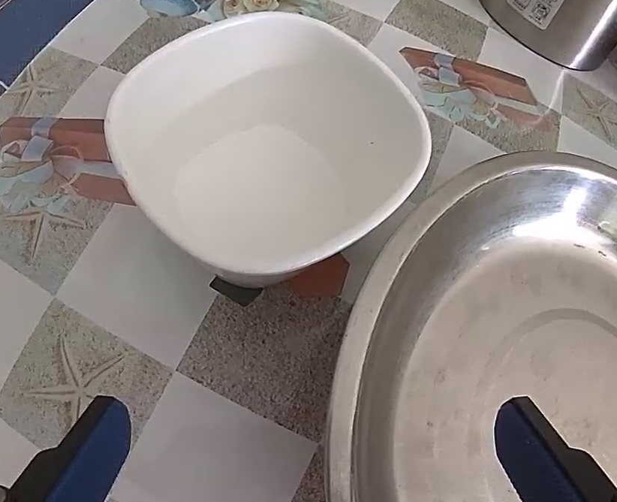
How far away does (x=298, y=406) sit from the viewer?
0.183 metres

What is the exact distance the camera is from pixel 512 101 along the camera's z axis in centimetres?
26.7

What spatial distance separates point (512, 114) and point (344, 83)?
0.134m

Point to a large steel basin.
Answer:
[537, 394]

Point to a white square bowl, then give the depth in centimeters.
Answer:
[266, 176], 22.1 centimeters

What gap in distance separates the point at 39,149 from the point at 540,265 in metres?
0.257

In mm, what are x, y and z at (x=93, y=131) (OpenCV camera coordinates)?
(-114, -65, 221)

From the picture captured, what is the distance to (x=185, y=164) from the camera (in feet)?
0.703

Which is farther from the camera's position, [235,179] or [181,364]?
[235,179]

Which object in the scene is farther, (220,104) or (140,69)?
(220,104)

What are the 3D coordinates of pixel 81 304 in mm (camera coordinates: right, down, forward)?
(-101, 23, 187)

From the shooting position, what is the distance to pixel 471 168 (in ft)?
0.543

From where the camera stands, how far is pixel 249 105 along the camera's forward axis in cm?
21.8

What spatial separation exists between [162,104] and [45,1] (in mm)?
196

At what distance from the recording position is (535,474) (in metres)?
0.083

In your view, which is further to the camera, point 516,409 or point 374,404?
point 374,404

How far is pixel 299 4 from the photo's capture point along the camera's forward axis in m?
0.276

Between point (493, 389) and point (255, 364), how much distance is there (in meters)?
0.098

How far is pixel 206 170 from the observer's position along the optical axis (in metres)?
0.217
